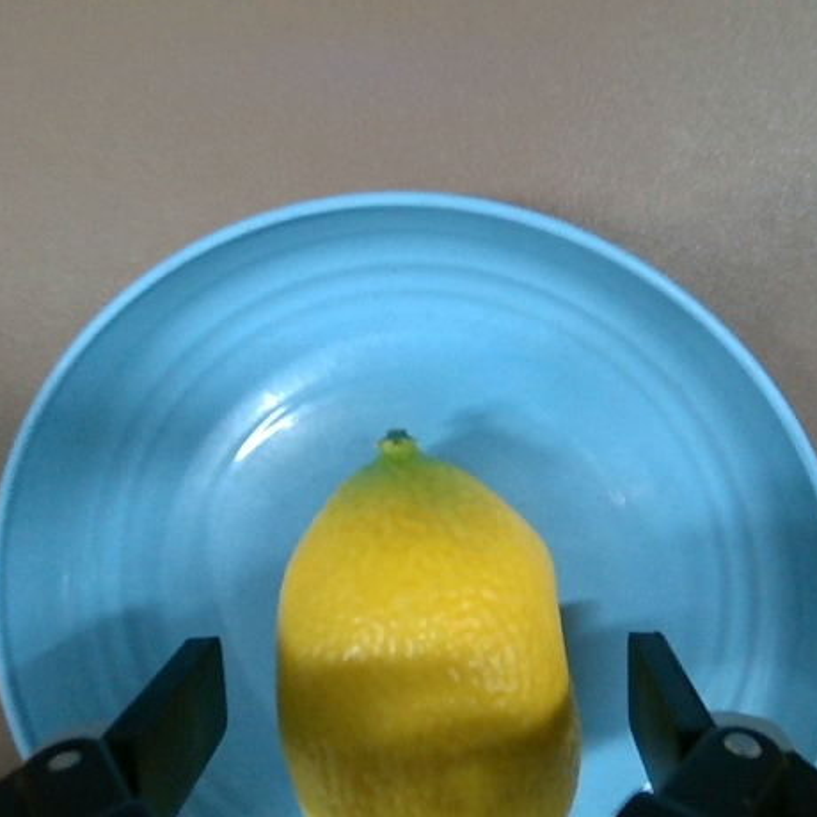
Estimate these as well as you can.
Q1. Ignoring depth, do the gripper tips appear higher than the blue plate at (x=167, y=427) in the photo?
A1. No.

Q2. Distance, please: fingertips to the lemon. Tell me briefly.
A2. About 5 cm straight-line.

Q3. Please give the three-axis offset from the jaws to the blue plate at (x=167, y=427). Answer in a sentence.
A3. Travel 6 cm to the left, 5 cm up and 1 cm forward.

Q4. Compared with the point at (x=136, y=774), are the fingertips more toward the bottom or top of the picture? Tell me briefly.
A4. The fingertips are closer to the top edge than the point at (x=136, y=774).

